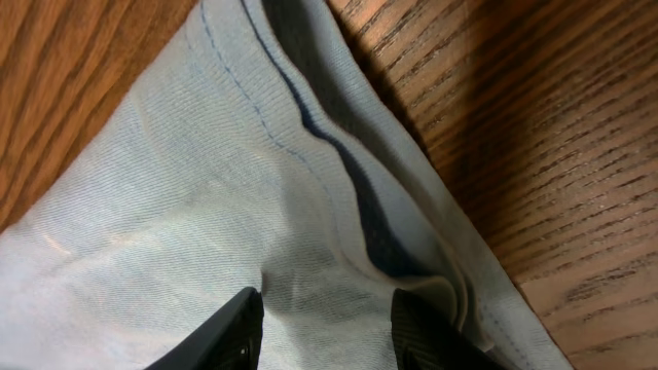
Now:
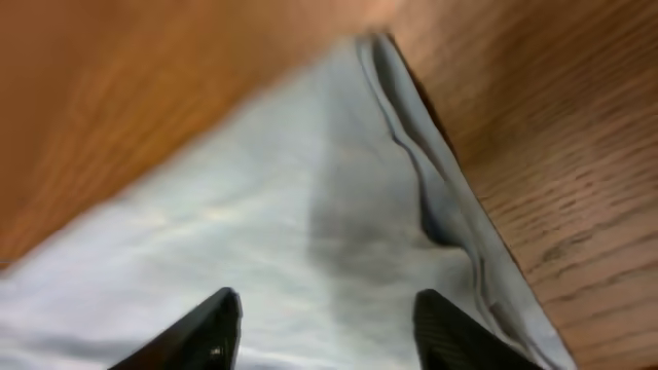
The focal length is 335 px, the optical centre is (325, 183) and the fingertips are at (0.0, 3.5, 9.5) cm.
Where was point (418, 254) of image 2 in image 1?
[385, 282]
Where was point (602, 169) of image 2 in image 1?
out of view
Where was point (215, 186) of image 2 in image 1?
[119, 206]
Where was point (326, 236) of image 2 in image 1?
[265, 264]
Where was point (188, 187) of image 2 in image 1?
[88, 208]
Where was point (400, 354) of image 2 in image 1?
out of view
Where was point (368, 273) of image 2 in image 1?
[324, 307]
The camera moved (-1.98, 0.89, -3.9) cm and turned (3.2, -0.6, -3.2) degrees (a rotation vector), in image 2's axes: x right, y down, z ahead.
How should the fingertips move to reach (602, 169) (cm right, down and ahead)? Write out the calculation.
In image 1: out of view, so can't triangulate
Depth by eye: about 9.9 cm
Right of the camera: about 8.4 cm
Down from the camera: about -0.4 cm
Offset = (right, down, depth) - fingertips = (8.4, -0.4, 9.9) - (0.0, 3.5, 9.5) = (8.4, -3.9, 0.4) cm
Between the fingers? no
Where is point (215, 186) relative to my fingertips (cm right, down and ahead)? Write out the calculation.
In image 1: (119, 206)
Lens distortion: small
Without the rotation = (119, 206) rotated by (-3.2, 0.6, 3.2) degrees = (121, 213)
Shift in x = 121 - 215 = -94 px
Pixels from centre = 121 - 325 = -204 px
Depth = (focal length * move right - pixels from centre * move ahead) / shift = (335 * (-1.98) - (-204) * (-3.9)) / (-94) = (-663.3 - 795.6) / (-94) = -1458.9 / (-94) = 15.5 cm
Right of the camera = (x - centre x) * depth / focal length = (215 - 325) * 15.5 / 335 = -5.1 cm
Down from the camera = (y - centre y) * depth / focal length = (186 - 183) * 15.5 / 335 = 0.1 cm
Offset = (right, down, depth) - fingertips = (-5.1, 0.1, 15.5) - (0.0, 3.5, 9.5) = (-5.1, -3.4, 6.0) cm
Between the fingers? no
